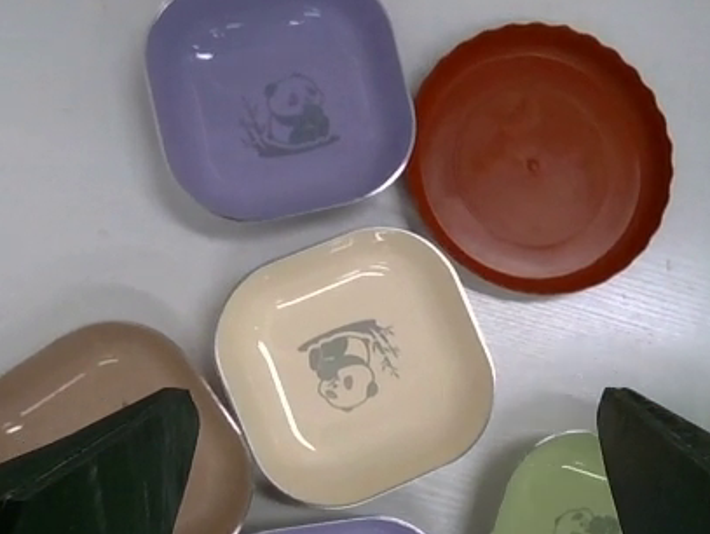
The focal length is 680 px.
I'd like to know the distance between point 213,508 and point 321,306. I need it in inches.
approx. 5.2 in
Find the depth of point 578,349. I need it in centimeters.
approx. 41.9 cm
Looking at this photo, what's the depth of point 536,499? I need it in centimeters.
approx. 40.1 cm
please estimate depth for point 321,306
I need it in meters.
approx. 0.414 m
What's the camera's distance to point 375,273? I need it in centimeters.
approx. 41.6 cm
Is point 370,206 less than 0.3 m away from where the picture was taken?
no
